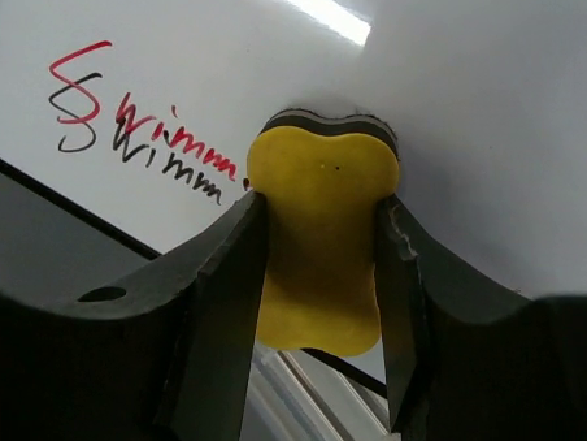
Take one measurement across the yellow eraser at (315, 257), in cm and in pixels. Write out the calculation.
Physical span ≈ 6.8 cm
Edge pixels: (309, 347), (326, 119)
Span in pixels = √((326 - 309)² + (347 - 119)²) = 229 px
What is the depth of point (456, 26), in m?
0.139
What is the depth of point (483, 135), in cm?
15.0
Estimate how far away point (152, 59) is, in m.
0.161
